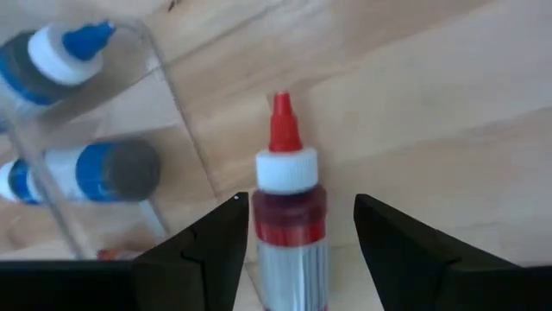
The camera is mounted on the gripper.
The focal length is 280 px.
To stack the red nozzle at (286, 142) on top of the blue-capped bottle at (50, 56), which way across the picture must the red nozzle at (286, 142) be moved, left or right?
A) right B) left
B) left
If the red nozzle at (286, 142) and the blue-capped bottle at (50, 56) traded places, would the red nozzle at (286, 142) end up to the right or left of the blue-capped bottle at (50, 56)?
A) right B) left
B) left
Tearing strips off a print of this image starting at its top, which of the red nozzle at (286, 142) or the blue-capped bottle at (50, 56) is torn away first?
A) the red nozzle B) the blue-capped bottle
B) the blue-capped bottle
In top-left-origin pixel coordinates, would checking whether the y of the blue-capped bottle at (50, 56) exceeds the y of the red nozzle at (286, 142) return true?
A) yes B) no
B) no
